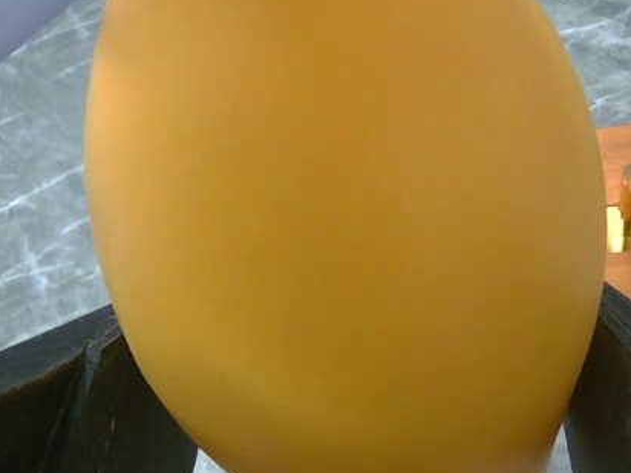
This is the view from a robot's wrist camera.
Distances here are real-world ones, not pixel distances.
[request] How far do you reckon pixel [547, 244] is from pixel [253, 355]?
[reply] approximately 3.8 centimeters
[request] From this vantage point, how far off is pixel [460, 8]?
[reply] approximately 6.9 centimeters
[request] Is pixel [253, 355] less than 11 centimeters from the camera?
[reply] yes
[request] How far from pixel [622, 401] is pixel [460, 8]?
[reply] approximately 6.0 centimeters
